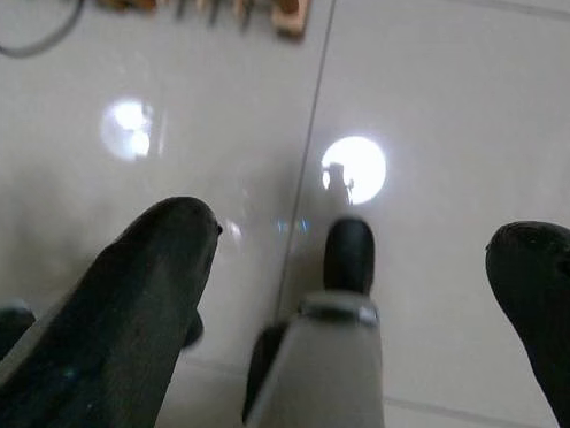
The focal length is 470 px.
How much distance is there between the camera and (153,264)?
0.251ft

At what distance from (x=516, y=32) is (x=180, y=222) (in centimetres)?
68.7

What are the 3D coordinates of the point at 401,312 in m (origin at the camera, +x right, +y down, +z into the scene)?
(0.170, 0.143, 0.684)

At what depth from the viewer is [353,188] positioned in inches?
26.60

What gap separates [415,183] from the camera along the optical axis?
26.10 inches

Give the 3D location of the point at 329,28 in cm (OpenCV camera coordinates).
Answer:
(6.3, -26.5, 65.8)

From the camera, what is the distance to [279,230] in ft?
2.276

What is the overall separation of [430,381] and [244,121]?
0.466 metres

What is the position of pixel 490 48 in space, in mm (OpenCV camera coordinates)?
(288, -232, 635)

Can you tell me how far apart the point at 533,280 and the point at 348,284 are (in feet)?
1.849

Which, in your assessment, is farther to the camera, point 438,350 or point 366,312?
point 438,350

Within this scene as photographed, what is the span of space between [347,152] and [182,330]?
60.3 cm

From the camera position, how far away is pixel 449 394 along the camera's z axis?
2.245 feet

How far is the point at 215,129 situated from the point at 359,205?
0.775ft

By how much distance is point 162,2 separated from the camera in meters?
0.670

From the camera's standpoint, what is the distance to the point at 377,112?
661 mm

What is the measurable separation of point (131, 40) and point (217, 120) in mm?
170

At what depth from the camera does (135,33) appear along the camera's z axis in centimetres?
68.7

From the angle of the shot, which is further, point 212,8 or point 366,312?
point 212,8

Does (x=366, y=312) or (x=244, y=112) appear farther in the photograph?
(x=244, y=112)

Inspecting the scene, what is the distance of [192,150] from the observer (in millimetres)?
698
